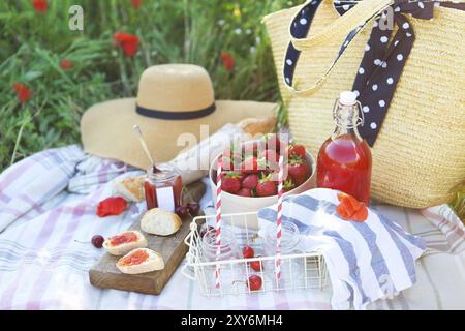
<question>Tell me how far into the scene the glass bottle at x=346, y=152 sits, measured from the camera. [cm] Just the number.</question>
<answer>135.0</answer>
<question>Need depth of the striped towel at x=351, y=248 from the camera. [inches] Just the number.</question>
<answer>49.0</answer>
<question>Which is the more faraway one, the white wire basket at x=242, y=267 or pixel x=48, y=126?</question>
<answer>pixel x=48, y=126</answer>
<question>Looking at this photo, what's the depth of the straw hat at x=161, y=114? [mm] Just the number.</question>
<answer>1746</answer>
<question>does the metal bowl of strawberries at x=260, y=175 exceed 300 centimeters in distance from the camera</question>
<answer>No</answer>
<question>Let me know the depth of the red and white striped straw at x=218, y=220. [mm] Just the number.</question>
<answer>1248</answer>
